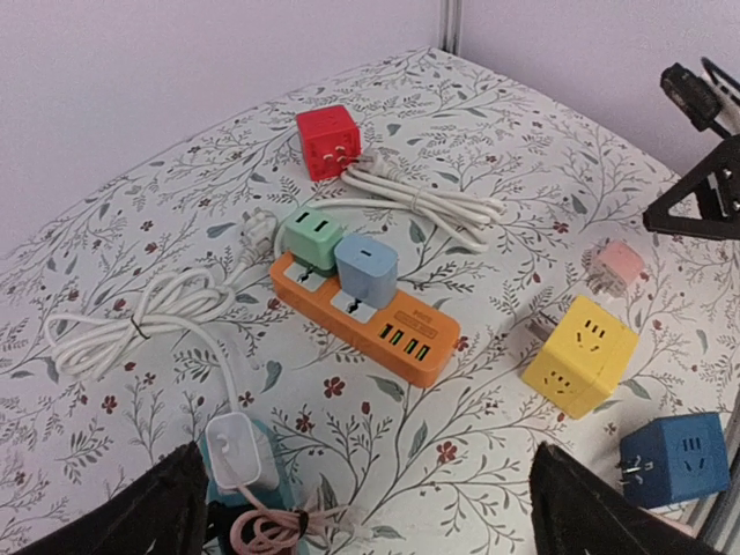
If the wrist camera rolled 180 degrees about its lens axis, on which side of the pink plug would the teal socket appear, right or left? right
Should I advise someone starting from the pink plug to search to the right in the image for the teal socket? no
